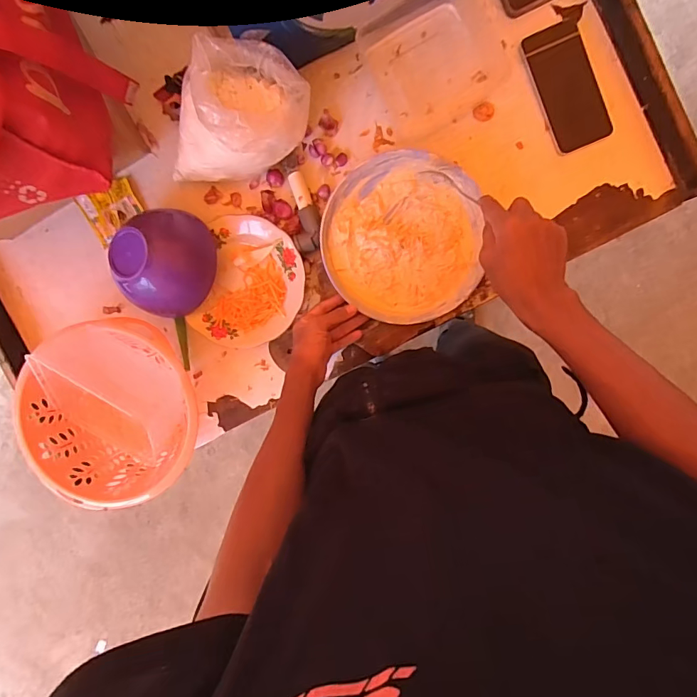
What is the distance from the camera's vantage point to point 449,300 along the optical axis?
0.582 meters

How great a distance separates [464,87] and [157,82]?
43.4cm

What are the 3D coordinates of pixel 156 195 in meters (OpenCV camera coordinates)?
(-0.281, -0.223, 0.624)

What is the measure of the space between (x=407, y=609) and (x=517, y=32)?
2.317 feet

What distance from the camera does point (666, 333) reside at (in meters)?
1.275

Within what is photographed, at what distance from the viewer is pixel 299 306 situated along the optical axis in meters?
0.600

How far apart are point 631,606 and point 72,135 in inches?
26.88

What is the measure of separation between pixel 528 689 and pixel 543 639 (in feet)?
0.126

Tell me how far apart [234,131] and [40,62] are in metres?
0.185

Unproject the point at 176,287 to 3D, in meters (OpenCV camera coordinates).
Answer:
(-0.230, -0.081, 0.571)

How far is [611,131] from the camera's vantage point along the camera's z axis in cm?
57.6

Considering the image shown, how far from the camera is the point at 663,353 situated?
4.203 ft

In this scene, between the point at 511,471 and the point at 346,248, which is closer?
the point at 511,471

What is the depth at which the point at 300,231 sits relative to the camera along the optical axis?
1.996ft

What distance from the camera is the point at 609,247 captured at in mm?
1248

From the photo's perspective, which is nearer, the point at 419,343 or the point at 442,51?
the point at 442,51

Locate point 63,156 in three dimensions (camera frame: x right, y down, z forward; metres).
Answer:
(-0.312, -0.210, 0.467)

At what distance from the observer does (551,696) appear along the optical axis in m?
0.330

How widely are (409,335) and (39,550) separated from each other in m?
1.537

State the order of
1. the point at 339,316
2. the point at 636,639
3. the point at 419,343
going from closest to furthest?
the point at 636,639, the point at 339,316, the point at 419,343

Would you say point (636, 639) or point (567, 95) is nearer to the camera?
point (636, 639)

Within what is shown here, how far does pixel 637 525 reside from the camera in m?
0.339

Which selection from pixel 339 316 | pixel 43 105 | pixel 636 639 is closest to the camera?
pixel 636 639
